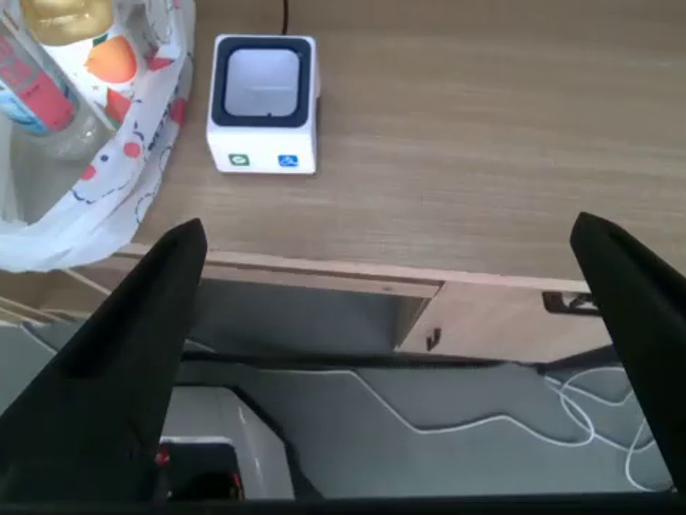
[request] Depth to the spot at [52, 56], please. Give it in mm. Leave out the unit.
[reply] 374
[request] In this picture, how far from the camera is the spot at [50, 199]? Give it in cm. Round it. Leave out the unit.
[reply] 42
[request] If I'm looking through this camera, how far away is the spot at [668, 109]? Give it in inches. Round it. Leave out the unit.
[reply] 19
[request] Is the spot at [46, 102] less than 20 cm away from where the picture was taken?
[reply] no
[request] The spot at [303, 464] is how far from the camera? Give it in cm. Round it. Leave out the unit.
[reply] 98
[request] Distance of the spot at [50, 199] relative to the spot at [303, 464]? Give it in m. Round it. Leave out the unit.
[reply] 0.77
